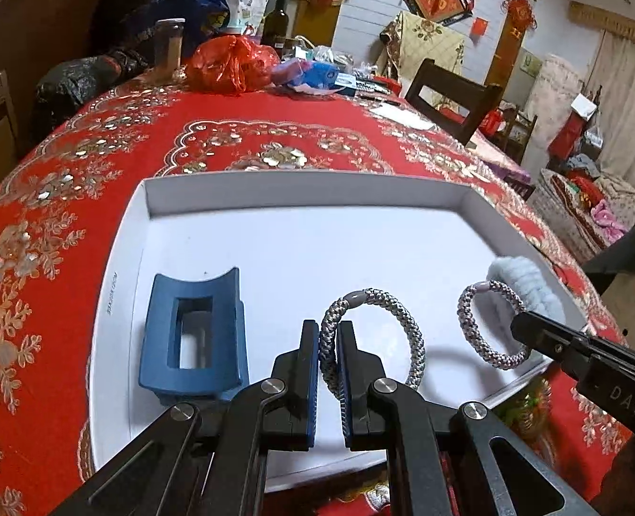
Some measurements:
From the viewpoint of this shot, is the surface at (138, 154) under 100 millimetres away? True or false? False
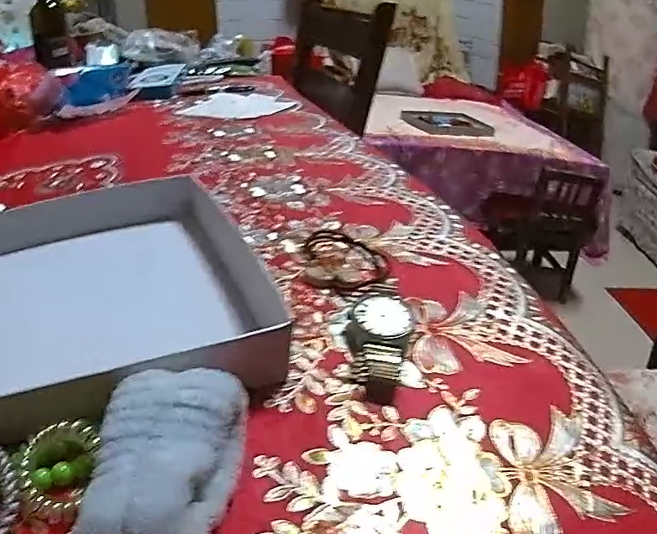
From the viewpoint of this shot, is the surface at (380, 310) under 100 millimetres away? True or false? False
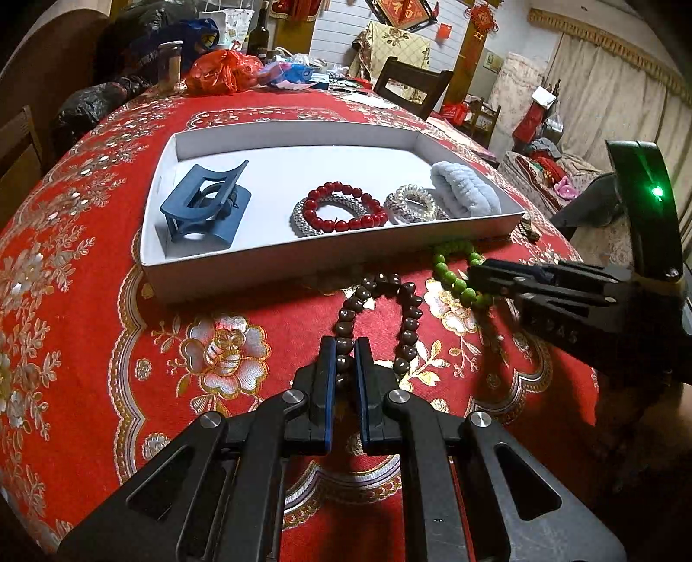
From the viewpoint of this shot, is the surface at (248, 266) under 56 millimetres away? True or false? False
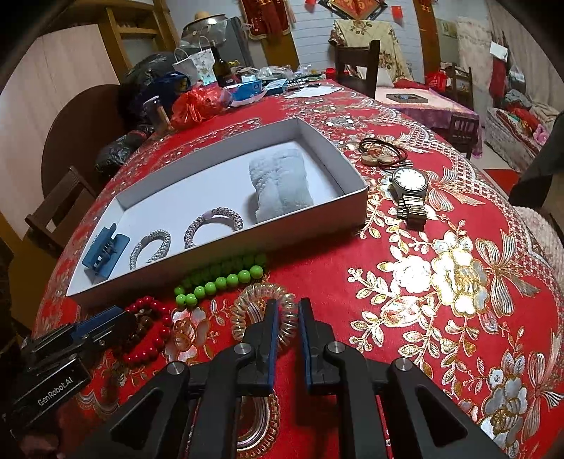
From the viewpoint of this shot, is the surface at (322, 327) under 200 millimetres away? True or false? True
